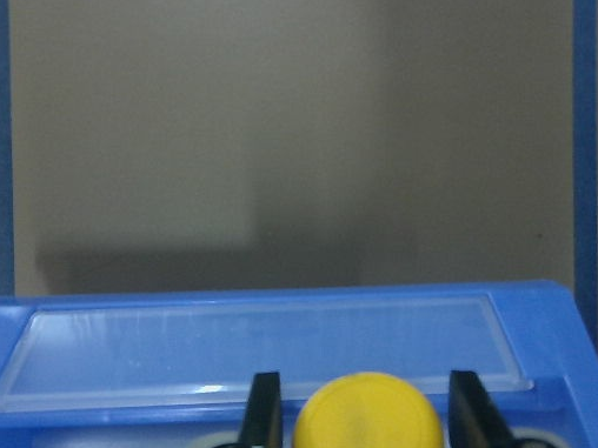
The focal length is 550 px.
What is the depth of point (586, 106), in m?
0.228
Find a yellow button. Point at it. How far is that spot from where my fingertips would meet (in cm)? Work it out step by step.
Where the fingertips would meet: at (363, 403), depth ~ 16.0 cm
Yellow button: at (369, 432), depth ~ 13.8 cm
Forward = object depth - fingertip depth = 13.8 - 16.0 = -2.2 cm
Right of the fingertips ~ 0.0 cm
Down from the fingertips ~ -0.1 cm
Total distance = sqrt(forward**2 + right**2 + down**2) = sqrt((-2.2)**2 + 0.0**2 + (-0.1)**2) = 2.2 cm
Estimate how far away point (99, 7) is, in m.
0.222
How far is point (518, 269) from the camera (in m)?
0.227
